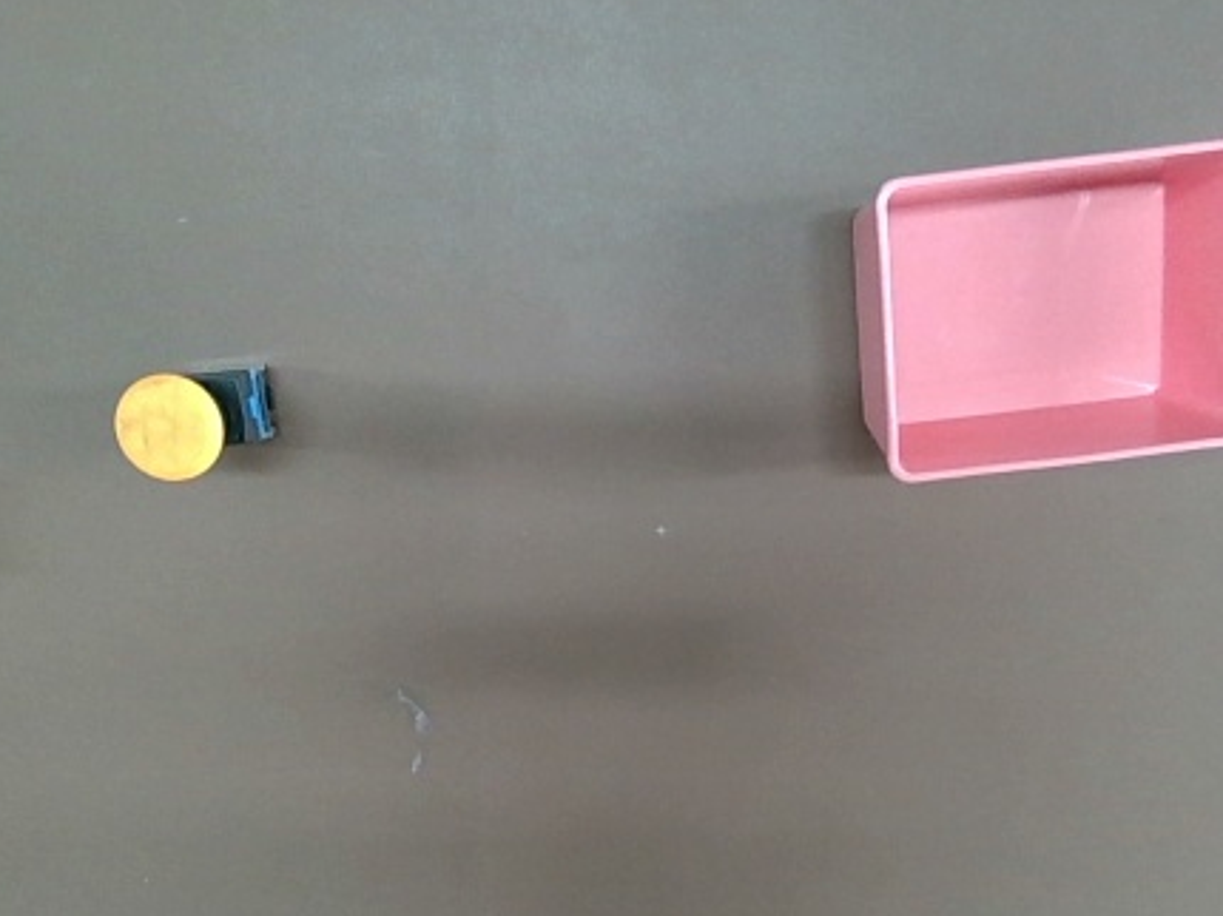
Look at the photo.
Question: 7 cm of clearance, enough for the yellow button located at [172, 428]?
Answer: yes

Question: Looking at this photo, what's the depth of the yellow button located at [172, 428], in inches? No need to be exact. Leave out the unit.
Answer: 16

